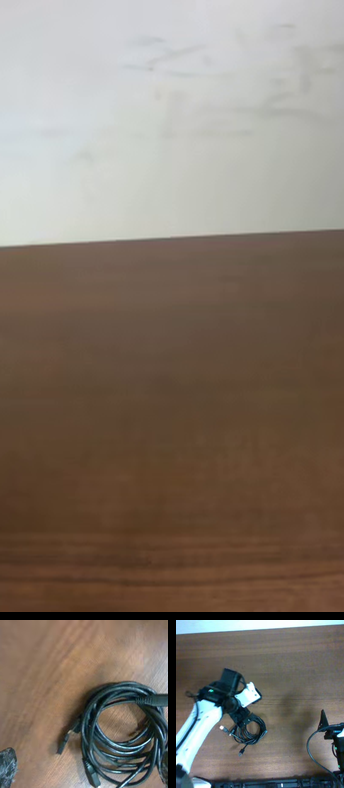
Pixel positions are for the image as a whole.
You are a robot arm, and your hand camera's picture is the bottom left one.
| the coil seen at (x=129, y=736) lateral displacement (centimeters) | right: 5.6 |
